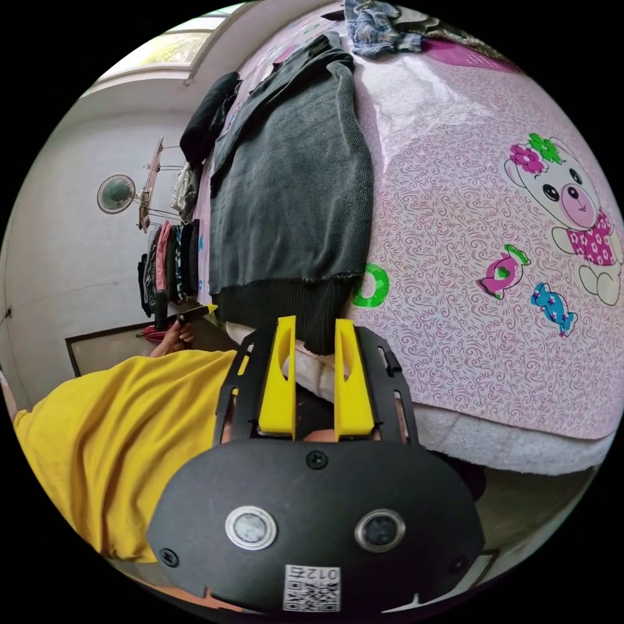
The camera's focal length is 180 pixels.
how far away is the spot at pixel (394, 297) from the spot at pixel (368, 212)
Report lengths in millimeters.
The distance is about 90 mm.
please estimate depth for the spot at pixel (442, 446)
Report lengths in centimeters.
Close to 13.6 cm.
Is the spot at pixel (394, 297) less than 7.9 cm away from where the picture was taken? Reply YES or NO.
NO
